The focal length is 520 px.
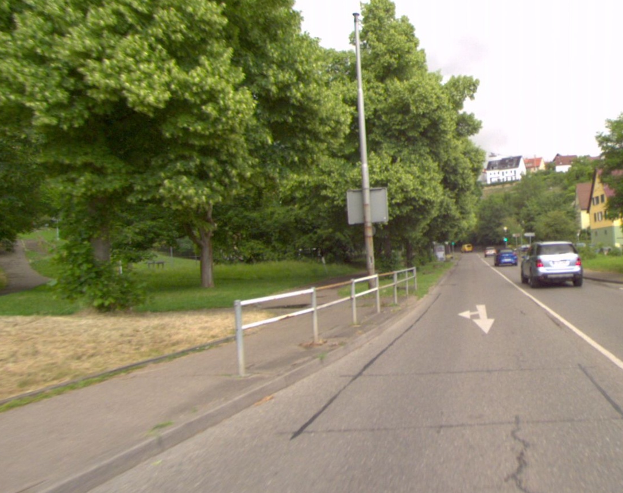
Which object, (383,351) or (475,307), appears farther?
(475,307)

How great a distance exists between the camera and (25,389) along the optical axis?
747 centimetres

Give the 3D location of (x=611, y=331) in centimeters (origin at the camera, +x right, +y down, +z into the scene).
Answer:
(554, 161, 860)

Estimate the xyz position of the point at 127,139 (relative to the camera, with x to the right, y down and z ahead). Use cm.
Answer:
(-359, -228, 1297)

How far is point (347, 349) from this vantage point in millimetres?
8728

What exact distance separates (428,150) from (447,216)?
9.76m

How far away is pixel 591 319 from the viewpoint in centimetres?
1035

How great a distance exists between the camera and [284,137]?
12.1 m

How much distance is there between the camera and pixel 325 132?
11448mm

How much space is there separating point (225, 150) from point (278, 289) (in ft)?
57.8

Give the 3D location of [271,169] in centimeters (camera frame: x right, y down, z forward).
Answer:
(-65, -162, 1175)

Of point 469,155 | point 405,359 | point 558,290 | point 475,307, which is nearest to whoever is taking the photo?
point 405,359

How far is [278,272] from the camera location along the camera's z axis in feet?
140

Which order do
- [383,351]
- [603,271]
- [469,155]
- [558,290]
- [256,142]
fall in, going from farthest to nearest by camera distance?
[469,155], [603,271], [558,290], [256,142], [383,351]

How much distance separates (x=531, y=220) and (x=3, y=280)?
50861 mm

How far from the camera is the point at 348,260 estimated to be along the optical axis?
189 feet

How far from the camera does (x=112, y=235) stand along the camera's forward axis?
14.8 meters

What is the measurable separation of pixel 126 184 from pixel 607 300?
39.5 ft

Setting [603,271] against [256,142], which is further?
[603,271]

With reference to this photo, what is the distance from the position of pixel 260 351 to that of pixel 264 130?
4412 millimetres

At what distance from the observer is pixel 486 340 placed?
8.99m

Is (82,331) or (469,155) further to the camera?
(469,155)

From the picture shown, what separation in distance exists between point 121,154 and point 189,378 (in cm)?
738
